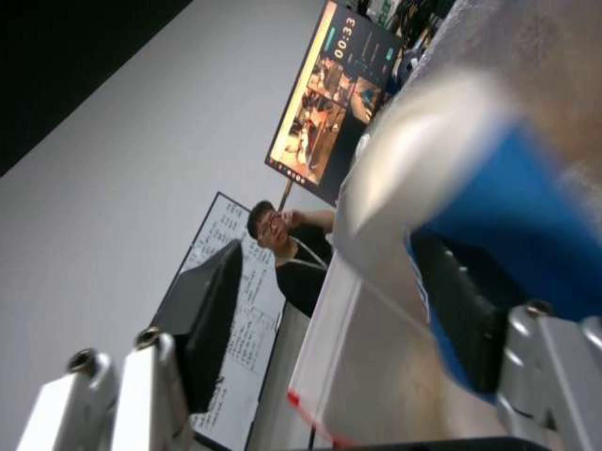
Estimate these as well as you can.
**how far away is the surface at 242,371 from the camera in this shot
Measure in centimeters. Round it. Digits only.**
226

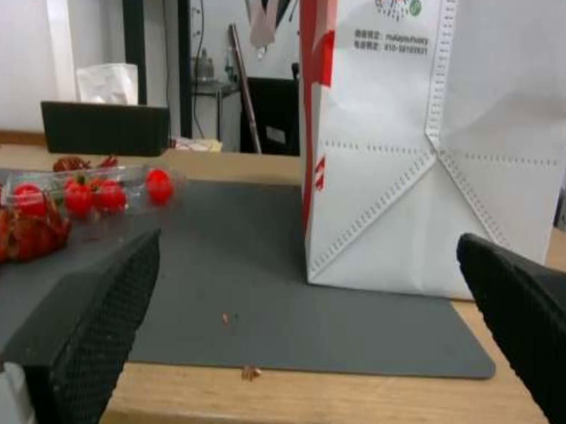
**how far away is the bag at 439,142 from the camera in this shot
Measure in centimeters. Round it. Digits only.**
28

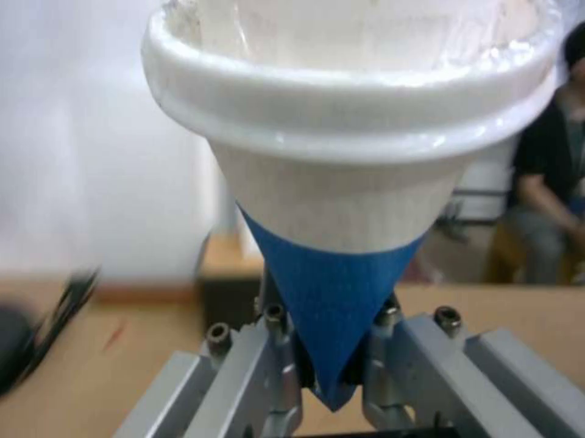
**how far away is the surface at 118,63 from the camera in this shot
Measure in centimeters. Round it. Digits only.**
37

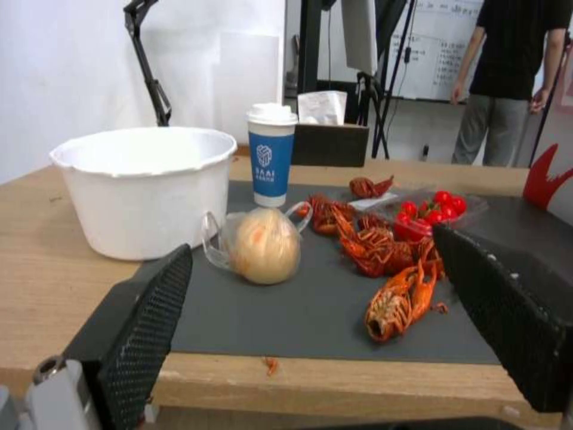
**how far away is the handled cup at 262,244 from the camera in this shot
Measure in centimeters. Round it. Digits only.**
31

